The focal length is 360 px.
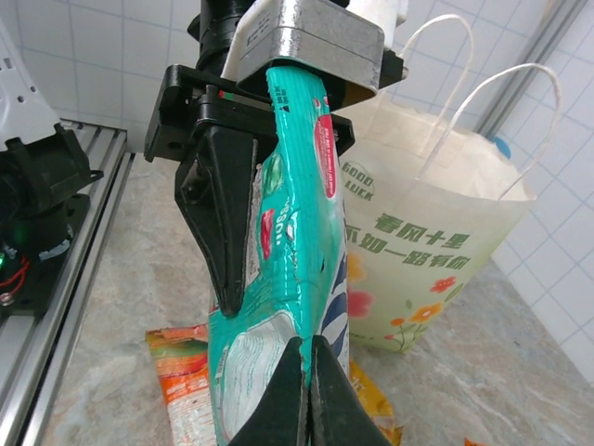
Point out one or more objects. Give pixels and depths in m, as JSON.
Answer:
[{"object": "teal packet", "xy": [288, 251], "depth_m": 0.102}, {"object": "white paper bag", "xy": [427, 251], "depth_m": 0.324}]

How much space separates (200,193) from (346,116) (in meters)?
0.253

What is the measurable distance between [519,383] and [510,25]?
0.630m

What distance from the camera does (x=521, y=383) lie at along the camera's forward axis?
1.654 ft

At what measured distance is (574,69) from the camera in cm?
65.3

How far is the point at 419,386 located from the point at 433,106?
0.567 m

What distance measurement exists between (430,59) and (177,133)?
26.09 inches

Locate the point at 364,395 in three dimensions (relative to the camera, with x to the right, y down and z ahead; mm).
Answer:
(66, 178, 375)

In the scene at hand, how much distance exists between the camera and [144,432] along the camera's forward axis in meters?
0.319

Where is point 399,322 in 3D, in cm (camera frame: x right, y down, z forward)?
(11.2, 11.2, 41.0)

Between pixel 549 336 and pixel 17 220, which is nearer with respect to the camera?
pixel 17 220

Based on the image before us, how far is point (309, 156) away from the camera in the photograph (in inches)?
4.31

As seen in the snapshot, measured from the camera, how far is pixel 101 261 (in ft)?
1.456

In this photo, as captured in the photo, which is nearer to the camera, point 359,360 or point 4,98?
point 4,98

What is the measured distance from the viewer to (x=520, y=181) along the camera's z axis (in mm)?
347

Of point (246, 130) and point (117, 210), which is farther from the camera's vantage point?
point (117, 210)

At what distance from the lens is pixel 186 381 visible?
1.098ft

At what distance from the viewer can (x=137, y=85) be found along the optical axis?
2.067 ft
